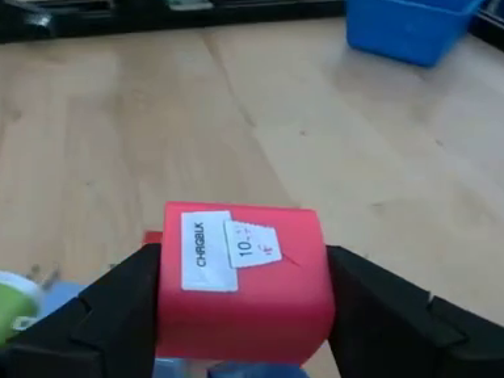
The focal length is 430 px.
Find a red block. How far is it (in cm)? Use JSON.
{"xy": [256, 323], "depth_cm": 9.1}
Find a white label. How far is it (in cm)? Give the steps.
Position in the image: (210, 276)
Edge pixels: (181, 252), (227, 252)
Span in the image = 227 − 181 = 46 px
True span ≈ 1.0 cm
Depth = focal length × true span ÷ span in the image = 430 × 1.0 ÷ 46 = 9.3 cm
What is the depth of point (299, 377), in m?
0.157
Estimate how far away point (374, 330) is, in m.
0.074
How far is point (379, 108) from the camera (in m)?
0.353
